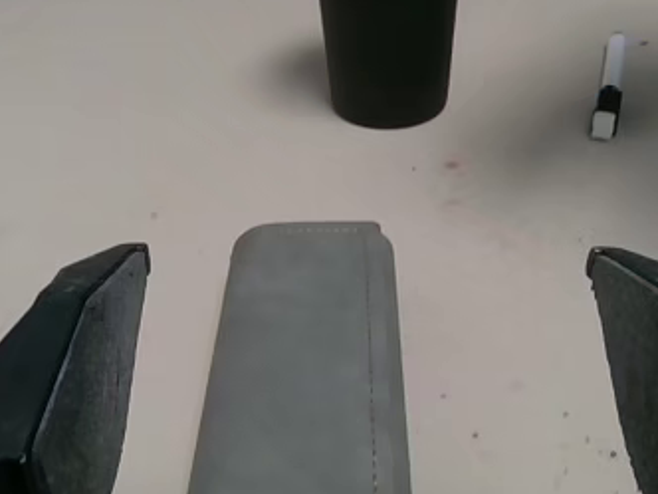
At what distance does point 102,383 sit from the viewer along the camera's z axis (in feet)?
0.319

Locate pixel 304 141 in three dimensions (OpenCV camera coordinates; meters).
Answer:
(-0.012, -0.051, 0.373)

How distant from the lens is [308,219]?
12.76 inches

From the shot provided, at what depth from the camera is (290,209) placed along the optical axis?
0.330 m

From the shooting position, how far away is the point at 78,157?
0.371m

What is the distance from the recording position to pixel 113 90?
0.426 m

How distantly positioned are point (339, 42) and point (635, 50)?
18.3 centimetres

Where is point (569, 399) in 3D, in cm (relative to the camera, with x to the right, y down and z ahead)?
(7.4, 4.7, 24.7)

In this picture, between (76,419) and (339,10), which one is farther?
(339,10)

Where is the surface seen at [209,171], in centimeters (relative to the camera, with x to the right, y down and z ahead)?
(-5.6, -3.5, 35.6)

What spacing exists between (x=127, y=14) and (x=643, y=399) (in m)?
0.483

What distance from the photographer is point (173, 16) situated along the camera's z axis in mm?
508

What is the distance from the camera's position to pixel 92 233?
324 millimetres

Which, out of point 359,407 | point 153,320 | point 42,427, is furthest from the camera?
point 153,320

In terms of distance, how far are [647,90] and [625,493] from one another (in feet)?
0.792

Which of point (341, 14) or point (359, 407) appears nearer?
point (359, 407)

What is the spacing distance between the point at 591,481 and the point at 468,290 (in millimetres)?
83

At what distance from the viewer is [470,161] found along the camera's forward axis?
0.352 meters

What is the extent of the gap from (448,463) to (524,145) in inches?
7.00

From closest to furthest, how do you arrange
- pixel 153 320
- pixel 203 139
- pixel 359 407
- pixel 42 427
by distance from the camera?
1. pixel 42 427
2. pixel 359 407
3. pixel 153 320
4. pixel 203 139

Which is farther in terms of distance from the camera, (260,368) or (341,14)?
(341,14)

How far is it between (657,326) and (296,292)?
0.160 metres

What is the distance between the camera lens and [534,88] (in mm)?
403
